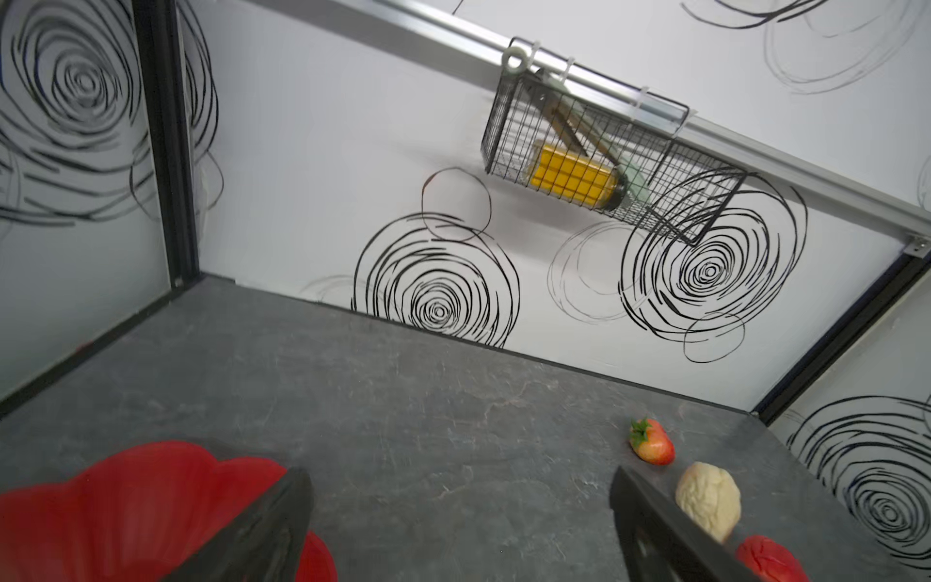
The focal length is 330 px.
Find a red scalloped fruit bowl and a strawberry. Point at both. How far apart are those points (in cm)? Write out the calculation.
Red scalloped fruit bowl: pixel (118, 524), depth ~ 24.7 cm
Strawberry: pixel (651, 443), depth ~ 47.2 cm
Offset in the image plane ~ 53.8 cm
Depth offset = 47.2 - 24.7 = 22.5 cm
Straight-line distance = sqrt(offset in the image plane**2 + depth offset**2) = sqrt(53.8**2 + 22.5**2) = 58.3 cm
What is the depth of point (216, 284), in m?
0.525
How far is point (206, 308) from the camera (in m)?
0.477
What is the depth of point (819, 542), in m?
0.468
